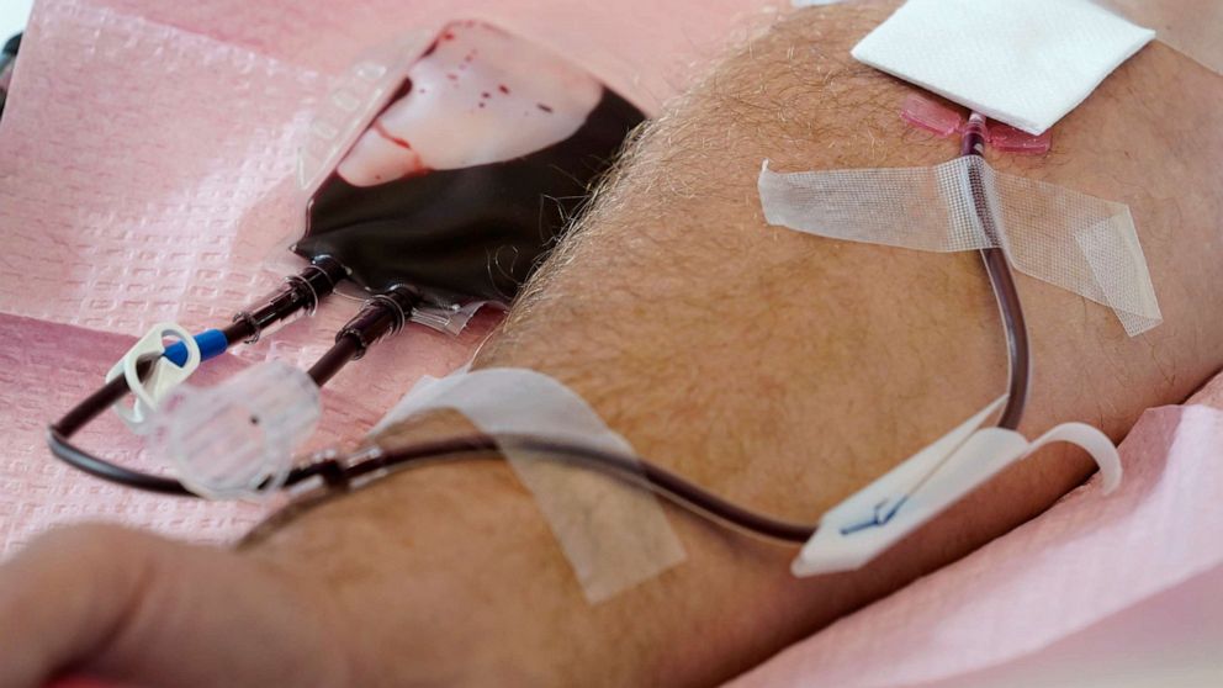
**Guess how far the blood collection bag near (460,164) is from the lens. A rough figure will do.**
18 in

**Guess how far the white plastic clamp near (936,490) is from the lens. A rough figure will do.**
13 in

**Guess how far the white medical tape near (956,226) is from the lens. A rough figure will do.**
15 in

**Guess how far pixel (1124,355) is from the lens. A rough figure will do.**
15 in

